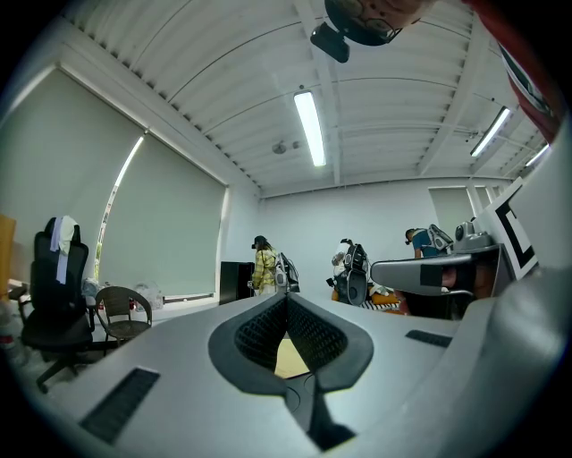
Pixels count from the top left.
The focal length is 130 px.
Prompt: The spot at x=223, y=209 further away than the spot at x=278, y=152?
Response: Yes.

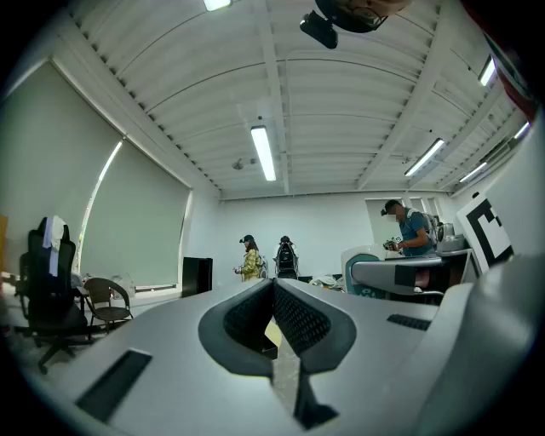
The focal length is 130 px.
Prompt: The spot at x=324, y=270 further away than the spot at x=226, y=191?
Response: No.

